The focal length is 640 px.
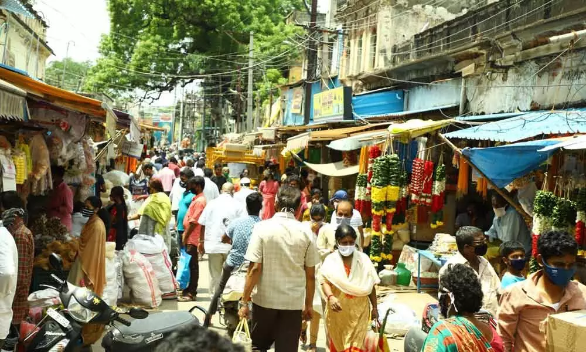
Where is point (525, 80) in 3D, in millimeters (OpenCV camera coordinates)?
(4104, -1692, 11234)

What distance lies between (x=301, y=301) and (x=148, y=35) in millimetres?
32857

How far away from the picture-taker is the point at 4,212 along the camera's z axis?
5383mm

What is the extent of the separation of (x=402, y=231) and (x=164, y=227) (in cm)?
455

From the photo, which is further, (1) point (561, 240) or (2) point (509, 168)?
(2) point (509, 168)

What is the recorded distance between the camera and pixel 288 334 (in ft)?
17.6

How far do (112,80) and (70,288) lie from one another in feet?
107

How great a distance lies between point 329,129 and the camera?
56.1ft

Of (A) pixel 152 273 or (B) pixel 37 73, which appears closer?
(A) pixel 152 273

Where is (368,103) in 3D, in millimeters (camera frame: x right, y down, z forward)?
(2206, -2103, 18484)

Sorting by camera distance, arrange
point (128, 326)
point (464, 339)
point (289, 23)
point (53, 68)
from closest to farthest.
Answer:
1. point (464, 339)
2. point (128, 326)
3. point (289, 23)
4. point (53, 68)

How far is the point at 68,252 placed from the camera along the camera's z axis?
7668 millimetres

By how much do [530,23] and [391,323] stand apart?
6721mm

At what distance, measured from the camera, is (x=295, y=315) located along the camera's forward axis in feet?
17.7

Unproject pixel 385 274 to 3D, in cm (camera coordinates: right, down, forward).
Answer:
(159, 171, 1098)

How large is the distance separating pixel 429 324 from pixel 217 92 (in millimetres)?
39310

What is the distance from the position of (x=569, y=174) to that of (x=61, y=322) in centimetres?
545

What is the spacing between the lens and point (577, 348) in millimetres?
3512

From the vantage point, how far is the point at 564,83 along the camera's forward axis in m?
10.2

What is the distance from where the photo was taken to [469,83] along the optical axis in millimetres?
13133

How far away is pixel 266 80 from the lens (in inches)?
1487

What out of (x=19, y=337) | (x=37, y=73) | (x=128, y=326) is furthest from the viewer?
(x=37, y=73)

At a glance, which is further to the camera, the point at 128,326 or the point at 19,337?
the point at 19,337
